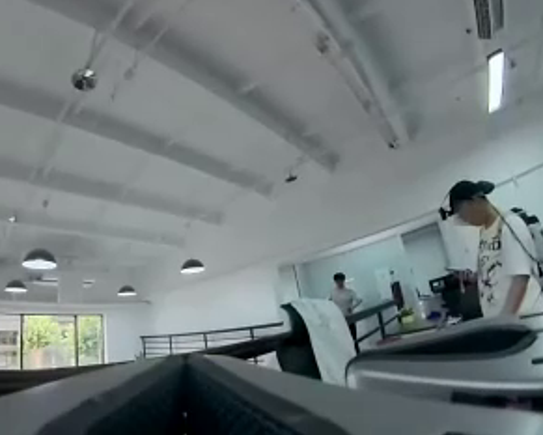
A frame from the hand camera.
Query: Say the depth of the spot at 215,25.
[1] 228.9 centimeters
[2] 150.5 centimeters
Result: [1] 228.9 centimeters
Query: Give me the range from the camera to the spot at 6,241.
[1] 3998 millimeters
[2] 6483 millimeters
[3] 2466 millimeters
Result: [1] 3998 millimeters
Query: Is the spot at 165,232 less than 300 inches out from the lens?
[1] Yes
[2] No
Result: [1] Yes
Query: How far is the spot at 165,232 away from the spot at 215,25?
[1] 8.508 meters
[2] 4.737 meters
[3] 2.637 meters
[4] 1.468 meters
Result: [2] 4.737 meters
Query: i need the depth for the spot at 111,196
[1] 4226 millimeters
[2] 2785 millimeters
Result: [1] 4226 millimeters
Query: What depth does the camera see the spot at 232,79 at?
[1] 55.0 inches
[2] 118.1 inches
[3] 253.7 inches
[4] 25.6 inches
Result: [2] 118.1 inches
